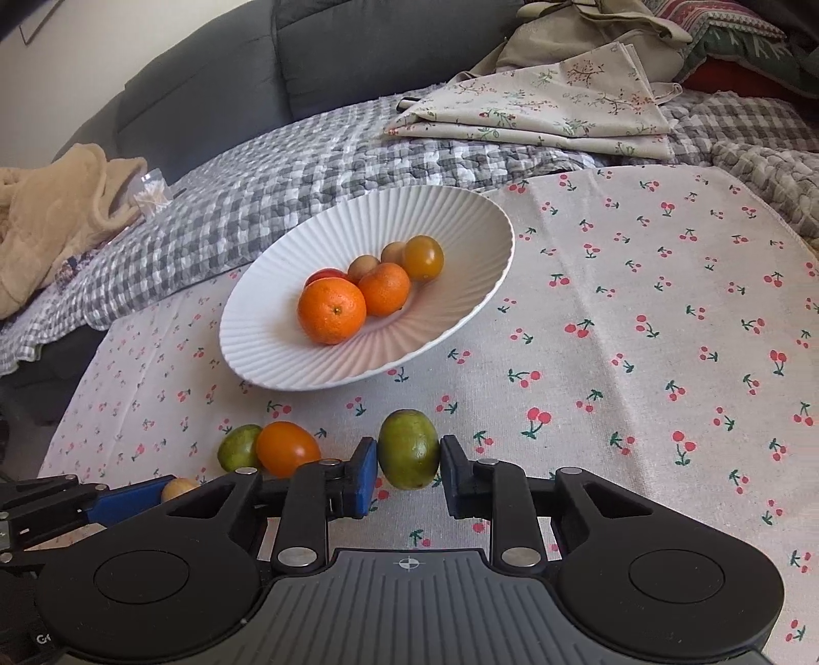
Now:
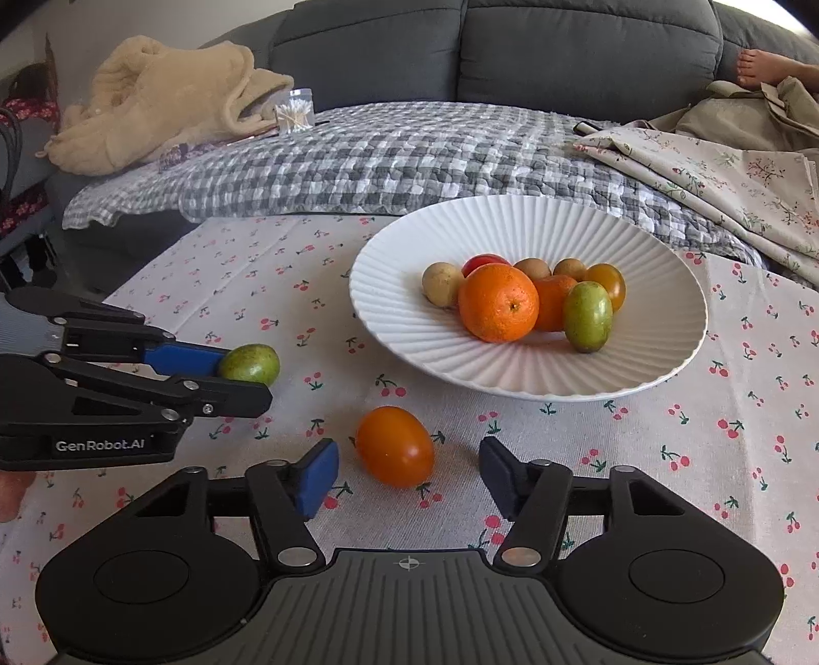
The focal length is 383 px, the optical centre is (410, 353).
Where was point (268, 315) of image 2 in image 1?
[182, 388]
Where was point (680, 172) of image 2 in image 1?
[487, 114]
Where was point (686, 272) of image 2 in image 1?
[494, 211]
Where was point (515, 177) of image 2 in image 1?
[340, 185]
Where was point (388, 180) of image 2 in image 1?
[239, 233]
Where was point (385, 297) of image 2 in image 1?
[249, 341]
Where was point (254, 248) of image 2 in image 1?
[156, 334]
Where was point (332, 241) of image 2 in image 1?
[213, 303]
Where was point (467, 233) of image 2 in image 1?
[307, 256]
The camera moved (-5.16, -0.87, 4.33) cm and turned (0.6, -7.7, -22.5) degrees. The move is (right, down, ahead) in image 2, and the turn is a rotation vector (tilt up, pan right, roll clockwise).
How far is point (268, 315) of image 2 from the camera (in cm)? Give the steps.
Same point in image 1: (182, 388)
Lens distortion: too large to triangulate
Depth by eye ~ 27.2 cm
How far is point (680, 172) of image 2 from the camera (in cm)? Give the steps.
Same point in image 1: (487, 114)
Lens distortion: too large to triangulate
Depth by eye ~ 26.6 cm
